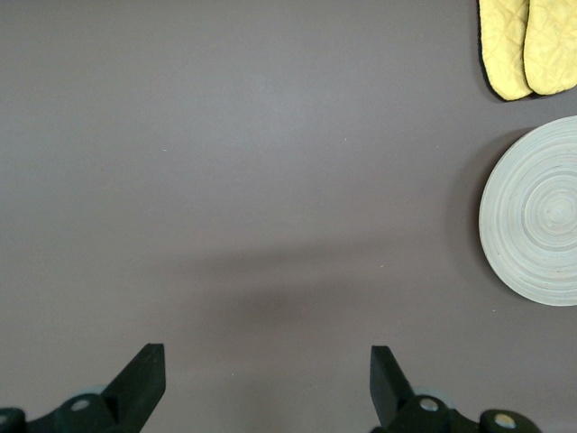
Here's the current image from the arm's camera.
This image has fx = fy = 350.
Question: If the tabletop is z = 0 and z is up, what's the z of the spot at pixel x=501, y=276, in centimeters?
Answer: About 2.7 centimeters

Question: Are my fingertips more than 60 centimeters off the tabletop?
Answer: Nope

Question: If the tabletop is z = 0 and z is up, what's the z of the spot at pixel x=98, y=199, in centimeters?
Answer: About 0.0 centimeters

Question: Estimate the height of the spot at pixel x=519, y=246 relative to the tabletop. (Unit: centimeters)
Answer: About 2.2 centimeters

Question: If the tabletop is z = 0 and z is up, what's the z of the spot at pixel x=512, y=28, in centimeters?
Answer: About 1.9 centimeters

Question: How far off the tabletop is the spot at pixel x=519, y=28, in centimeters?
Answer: About 1.9 centimeters

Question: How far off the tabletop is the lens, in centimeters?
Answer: About 55.0 centimeters

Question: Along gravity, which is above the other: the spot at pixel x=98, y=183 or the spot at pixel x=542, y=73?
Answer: The spot at pixel x=542, y=73

